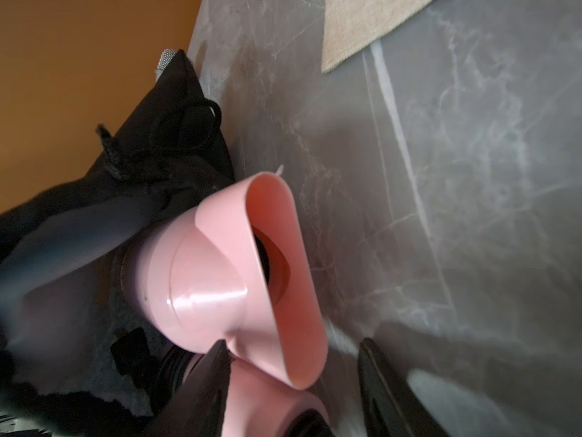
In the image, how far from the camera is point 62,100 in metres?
0.400

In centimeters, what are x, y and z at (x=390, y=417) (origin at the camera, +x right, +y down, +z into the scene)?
(2.8, 5.1, 6.8)

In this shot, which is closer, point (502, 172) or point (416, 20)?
point (502, 172)

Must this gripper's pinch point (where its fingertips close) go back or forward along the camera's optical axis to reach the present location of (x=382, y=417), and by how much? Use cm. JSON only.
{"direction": "back", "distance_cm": 1.9}

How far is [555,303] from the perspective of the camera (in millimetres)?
63

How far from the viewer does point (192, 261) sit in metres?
0.095

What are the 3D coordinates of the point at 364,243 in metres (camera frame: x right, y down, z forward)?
(0.032, 0.010, 0.107)

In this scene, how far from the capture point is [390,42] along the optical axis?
0.112 m

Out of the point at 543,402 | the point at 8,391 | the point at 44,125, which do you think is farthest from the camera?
the point at 44,125

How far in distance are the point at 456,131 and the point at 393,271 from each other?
0.052m

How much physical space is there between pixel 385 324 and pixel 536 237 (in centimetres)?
5.3

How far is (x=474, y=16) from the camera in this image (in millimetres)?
87

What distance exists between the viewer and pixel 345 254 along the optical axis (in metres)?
0.113

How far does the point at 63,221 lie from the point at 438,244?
13.0 centimetres

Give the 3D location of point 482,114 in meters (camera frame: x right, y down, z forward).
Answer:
(0.065, -0.033, 0.081)

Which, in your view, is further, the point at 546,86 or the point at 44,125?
the point at 44,125

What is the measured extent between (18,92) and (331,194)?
20.78 inches

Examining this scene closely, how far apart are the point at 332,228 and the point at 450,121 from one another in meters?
0.063

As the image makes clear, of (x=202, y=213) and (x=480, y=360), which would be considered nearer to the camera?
(x=480, y=360)

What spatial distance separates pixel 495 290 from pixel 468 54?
7.7 cm

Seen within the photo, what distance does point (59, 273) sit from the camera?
0.086m

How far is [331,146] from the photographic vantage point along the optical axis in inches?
5.13

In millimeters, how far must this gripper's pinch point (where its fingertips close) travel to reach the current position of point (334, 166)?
82

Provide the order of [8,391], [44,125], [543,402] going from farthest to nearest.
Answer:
[44,125]
[8,391]
[543,402]

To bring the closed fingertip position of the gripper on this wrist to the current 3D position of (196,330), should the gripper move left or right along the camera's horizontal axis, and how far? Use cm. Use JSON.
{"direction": "left", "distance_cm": 3.9}

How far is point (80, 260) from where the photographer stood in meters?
0.089

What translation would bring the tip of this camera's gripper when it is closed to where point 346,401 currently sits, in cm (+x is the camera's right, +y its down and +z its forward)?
(2.1, 2.2, 0.6)
